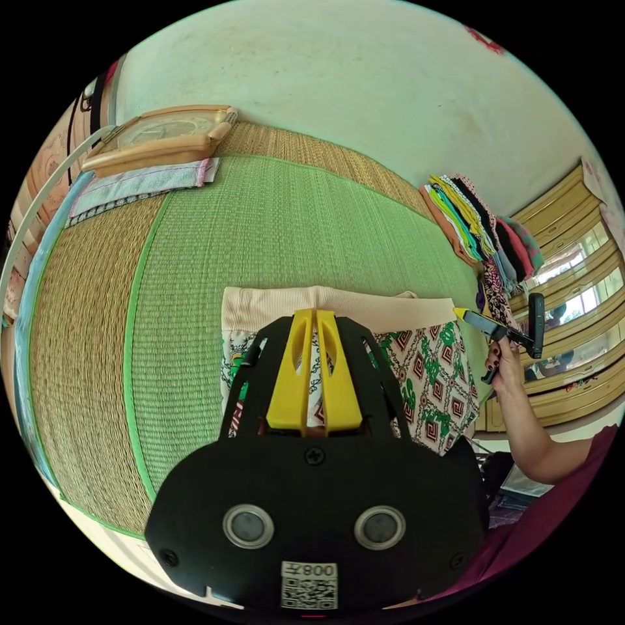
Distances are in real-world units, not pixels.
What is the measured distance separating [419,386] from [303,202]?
21.62 inches

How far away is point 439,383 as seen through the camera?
41.1 centimetres

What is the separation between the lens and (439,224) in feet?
2.71

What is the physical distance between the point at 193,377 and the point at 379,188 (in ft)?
2.95

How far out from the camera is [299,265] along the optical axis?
14.22 inches

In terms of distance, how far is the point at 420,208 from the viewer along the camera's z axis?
789 mm

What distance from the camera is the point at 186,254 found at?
0.892 feet

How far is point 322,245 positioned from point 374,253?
0.16m

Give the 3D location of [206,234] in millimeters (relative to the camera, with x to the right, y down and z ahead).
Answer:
(-216, -161, 298)

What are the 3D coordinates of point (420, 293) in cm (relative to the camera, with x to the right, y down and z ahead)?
(32.4, -7.0, 50.8)

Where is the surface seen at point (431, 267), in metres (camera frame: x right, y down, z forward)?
(0.439, -0.187, 0.600)

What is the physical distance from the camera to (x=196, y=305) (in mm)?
258

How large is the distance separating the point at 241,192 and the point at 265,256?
205 mm

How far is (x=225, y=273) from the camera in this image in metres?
0.29

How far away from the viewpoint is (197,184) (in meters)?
0.30

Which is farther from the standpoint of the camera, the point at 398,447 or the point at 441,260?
the point at 441,260

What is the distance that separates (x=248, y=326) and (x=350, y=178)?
668 mm

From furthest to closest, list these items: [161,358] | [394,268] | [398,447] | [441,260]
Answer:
[441,260] > [394,268] > [161,358] > [398,447]

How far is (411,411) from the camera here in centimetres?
34.1

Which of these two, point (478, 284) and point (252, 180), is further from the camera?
point (478, 284)

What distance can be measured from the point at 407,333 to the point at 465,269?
812 mm

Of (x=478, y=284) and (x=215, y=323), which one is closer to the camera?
(x=215, y=323)

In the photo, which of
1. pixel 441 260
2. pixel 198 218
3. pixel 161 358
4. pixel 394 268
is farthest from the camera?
pixel 441 260
